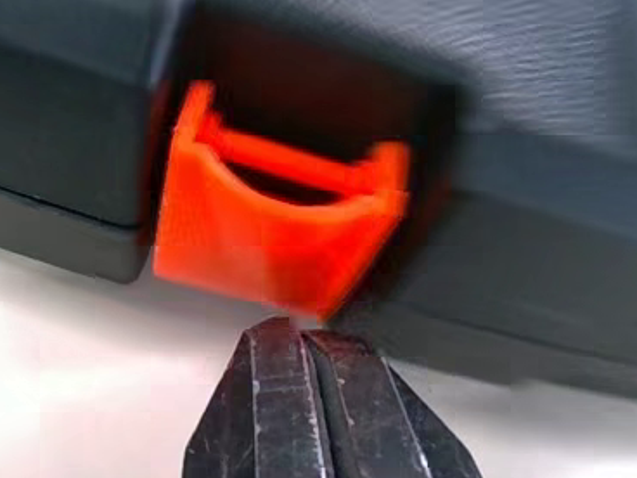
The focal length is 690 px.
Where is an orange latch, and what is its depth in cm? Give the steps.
Location: (236, 241)
Edges: (166, 174), (382, 242)
Apparent span = √((382 - 166)² + (242 - 174)²) = 226 px
Physical span ≈ 2.8 cm
Distance from the camera = focal length · physical span / apparent span = 690 · 2.8 / 226 = 8.5 cm
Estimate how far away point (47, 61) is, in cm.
7.2
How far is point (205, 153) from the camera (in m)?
0.074
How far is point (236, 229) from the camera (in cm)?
8.2
